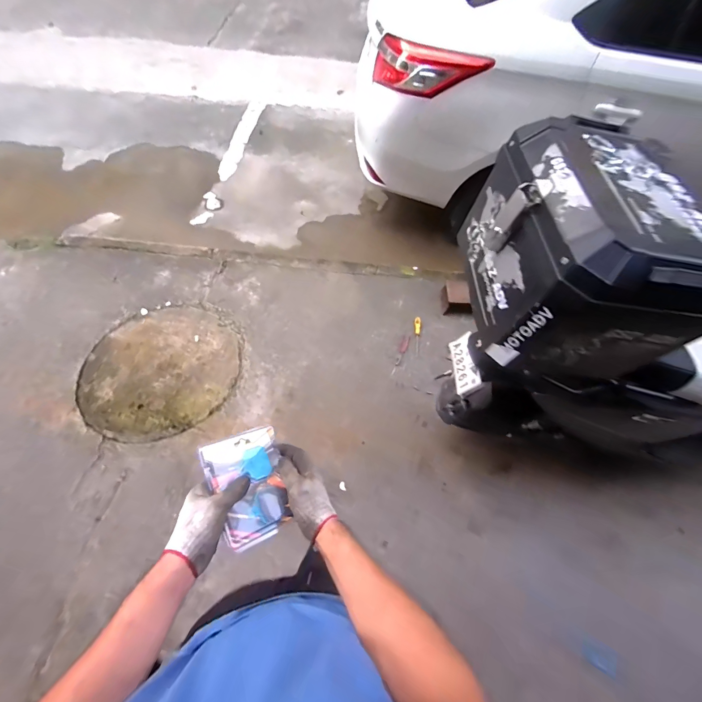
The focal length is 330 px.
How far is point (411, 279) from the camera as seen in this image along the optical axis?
212.5cm

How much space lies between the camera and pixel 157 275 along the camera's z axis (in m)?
2.065

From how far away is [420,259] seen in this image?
2.361 m

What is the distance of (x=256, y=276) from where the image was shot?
207.1cm

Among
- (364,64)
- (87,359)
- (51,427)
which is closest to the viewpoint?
(51,427)

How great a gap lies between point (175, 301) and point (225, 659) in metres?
1.984

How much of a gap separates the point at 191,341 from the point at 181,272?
57.2 centimetres

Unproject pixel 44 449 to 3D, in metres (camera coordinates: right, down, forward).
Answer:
(-1.321, 0.424, 1.412)

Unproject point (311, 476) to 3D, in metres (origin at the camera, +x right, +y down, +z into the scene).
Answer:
(-0.061, 0.196, 0.513)

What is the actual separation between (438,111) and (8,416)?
268.3 cm

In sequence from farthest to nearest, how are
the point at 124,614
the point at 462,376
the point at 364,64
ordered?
1. the point at 364,64
2. the point at 462,376
3. the point at 124,614

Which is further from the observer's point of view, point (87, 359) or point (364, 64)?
point (364, 64)

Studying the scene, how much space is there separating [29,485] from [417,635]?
1.714m

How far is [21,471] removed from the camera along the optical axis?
136.2 cm

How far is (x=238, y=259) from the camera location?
2173mm

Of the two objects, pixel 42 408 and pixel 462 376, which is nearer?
pixel 462 376

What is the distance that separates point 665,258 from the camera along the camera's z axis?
1.387 ft

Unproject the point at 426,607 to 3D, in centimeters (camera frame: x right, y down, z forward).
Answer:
(29.0, 98.6, 125.9)

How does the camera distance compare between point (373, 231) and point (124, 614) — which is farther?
point (373, 231)

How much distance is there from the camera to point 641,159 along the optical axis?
574 mm

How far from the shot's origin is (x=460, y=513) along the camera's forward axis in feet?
4.740

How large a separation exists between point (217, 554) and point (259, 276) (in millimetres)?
1487

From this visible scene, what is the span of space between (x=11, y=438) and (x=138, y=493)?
618 millimetres
